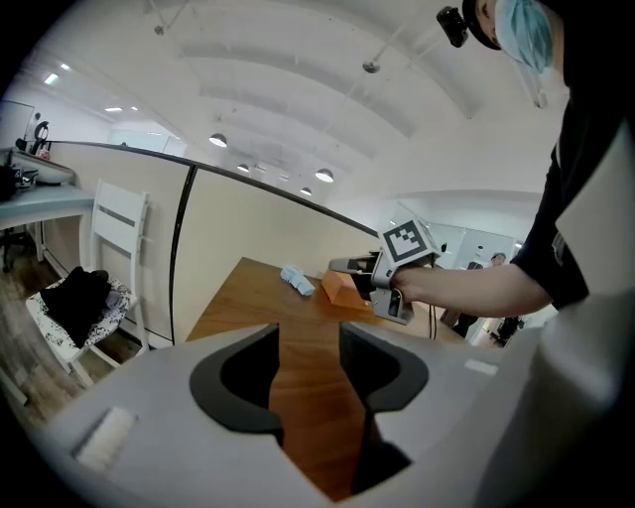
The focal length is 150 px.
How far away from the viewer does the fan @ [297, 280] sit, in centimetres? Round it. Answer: Approx. 45 centimetres
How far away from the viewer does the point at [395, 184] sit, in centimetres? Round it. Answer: Approx. 290 centimetres
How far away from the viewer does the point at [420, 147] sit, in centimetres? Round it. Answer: Approx. 226 centimetres
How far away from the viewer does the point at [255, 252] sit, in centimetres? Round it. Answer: Approx. 54 centimetres
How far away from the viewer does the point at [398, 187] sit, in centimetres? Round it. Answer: Approx. 280 centimetres
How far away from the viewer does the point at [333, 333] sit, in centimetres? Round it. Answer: Approx. 31 centimetres
